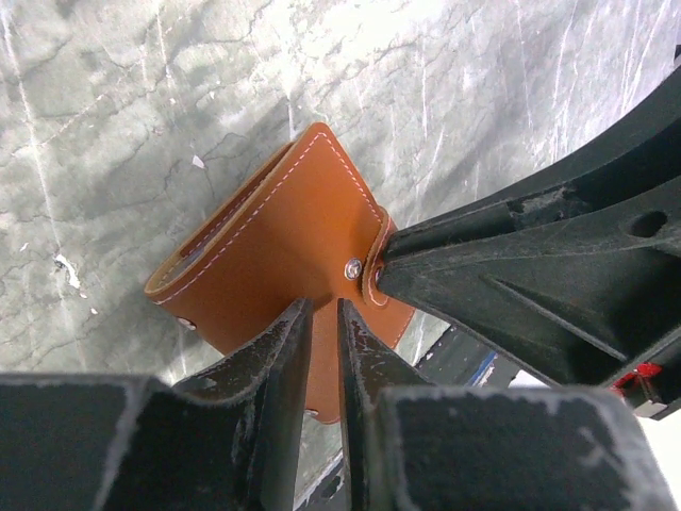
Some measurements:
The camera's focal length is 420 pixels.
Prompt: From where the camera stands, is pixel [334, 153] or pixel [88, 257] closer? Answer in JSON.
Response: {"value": "pixel [88, 257]"}

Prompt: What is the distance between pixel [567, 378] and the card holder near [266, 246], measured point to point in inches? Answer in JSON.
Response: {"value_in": 4.3}

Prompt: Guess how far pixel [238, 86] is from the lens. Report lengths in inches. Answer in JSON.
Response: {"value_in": 5.3}

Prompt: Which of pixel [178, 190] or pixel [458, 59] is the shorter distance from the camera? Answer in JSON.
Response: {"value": "pixel [178, 190]"}

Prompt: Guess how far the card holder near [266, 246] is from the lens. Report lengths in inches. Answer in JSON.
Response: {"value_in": 5.2}

